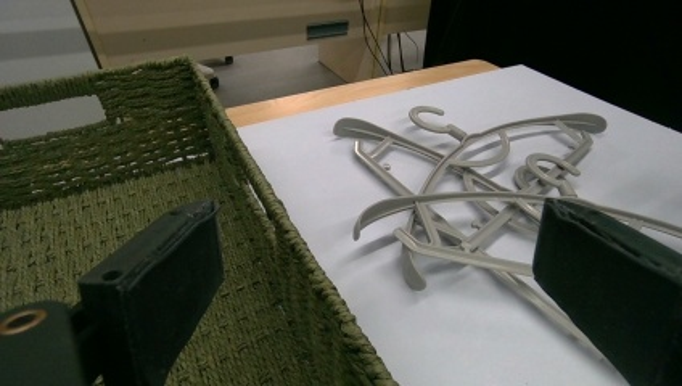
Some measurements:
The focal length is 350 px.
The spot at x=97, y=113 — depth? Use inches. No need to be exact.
The spot at x=97, y=113 sits about 49 in away.
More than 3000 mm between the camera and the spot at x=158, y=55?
no
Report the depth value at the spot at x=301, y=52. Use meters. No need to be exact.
Around 2.31 m.
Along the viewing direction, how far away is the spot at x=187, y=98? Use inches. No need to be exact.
The depth is 14 in.
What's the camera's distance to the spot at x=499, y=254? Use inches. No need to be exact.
Maybe 13 in.
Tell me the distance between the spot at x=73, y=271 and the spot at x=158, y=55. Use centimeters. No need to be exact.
126 cm or so.
